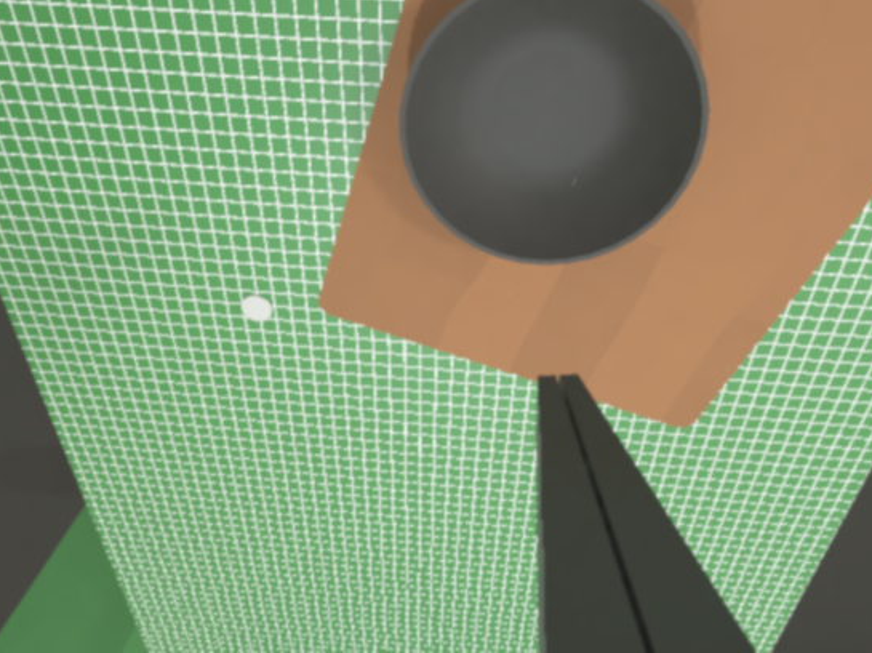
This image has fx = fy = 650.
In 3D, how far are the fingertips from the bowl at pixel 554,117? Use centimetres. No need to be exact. Distance is 23 cm.
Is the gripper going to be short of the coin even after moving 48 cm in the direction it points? no
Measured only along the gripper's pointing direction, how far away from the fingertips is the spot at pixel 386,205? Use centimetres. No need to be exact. About 24 cm along the axis.
